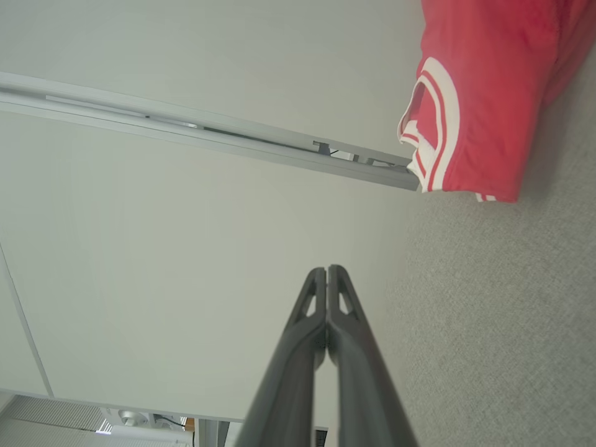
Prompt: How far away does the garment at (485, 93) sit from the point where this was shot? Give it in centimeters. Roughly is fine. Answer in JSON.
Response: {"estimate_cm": 17}

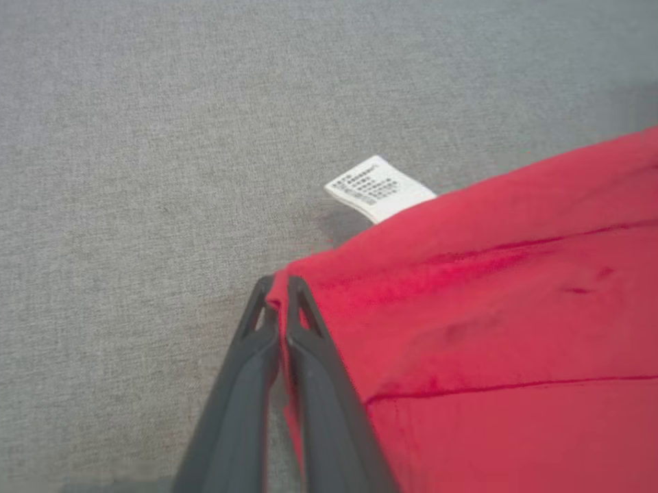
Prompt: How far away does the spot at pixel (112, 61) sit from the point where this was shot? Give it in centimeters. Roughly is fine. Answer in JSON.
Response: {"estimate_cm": 18}

